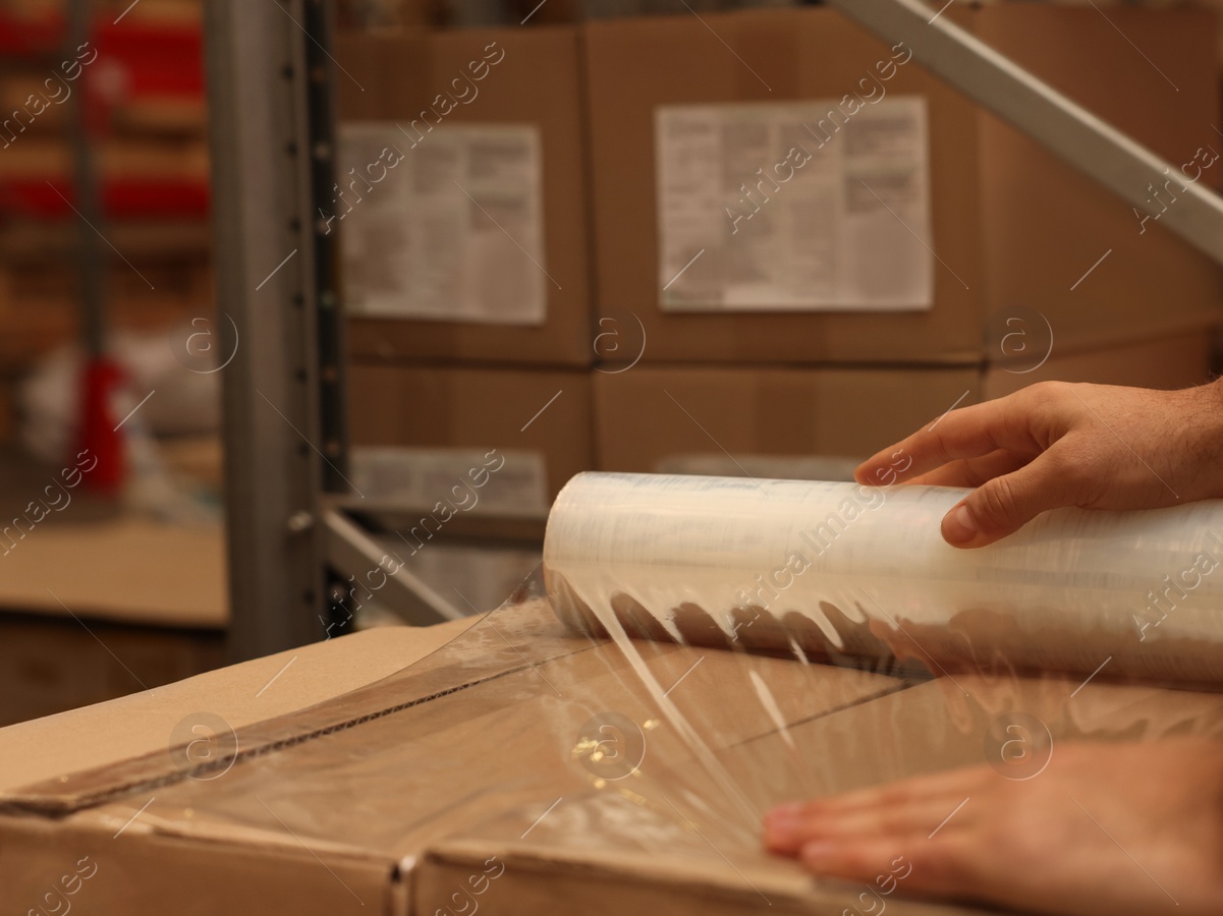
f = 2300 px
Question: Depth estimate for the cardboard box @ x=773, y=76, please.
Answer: approx. 212 cm

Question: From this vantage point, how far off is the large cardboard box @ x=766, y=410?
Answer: approx. 216 cm

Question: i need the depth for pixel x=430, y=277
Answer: approx. 231 cm

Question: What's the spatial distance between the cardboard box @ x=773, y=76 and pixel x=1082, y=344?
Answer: approx. 38 cm

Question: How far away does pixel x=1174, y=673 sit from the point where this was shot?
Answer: approx. 147 cm

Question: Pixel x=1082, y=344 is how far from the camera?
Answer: approx. 212 cm

